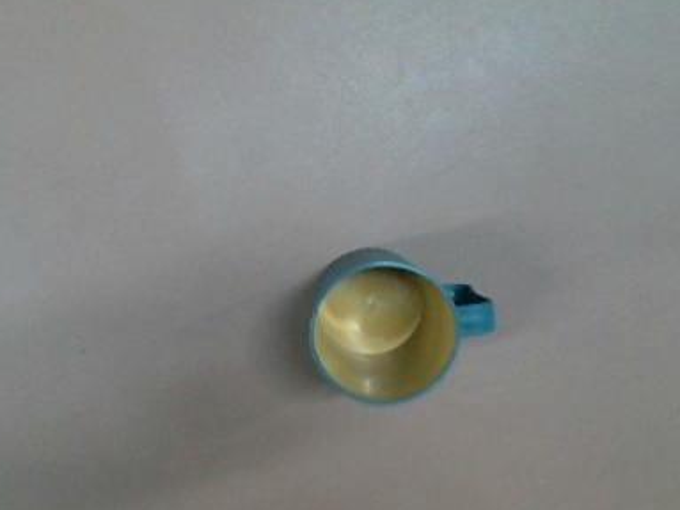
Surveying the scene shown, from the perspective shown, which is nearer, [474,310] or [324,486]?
[474,310]

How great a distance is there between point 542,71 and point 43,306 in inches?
14.55

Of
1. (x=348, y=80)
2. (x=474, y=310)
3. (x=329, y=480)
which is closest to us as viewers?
(x=474, y=310)

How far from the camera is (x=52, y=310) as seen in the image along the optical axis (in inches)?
18.44

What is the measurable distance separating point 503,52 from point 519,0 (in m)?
0.032

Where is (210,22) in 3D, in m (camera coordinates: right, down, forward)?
(-0.083, -0.147, 0.448)

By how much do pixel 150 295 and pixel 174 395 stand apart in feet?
0.241

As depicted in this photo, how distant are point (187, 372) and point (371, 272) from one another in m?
0.148

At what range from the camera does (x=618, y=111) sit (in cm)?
46.5

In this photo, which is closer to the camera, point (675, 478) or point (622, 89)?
point (622, 89)

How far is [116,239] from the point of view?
46.4 cm

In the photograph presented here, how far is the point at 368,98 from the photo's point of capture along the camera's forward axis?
0.458 metres

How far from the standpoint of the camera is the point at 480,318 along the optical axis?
0.412 meters

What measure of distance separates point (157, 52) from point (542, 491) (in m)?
0.408

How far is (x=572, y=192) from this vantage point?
1.545ft

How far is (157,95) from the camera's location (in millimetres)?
453

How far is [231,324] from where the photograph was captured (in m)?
0.474

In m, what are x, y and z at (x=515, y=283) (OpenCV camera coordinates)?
(0.121, 0.020, 0.478)

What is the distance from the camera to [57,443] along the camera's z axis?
48.1 cm

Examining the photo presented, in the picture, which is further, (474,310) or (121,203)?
(121,203)

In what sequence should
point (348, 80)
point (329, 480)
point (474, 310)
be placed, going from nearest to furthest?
point (474, 310), point (348, 80), point (329, 480)

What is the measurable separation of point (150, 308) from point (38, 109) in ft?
0.487

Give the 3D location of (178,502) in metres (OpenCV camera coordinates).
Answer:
(-0.120, 0.183, 0.490)
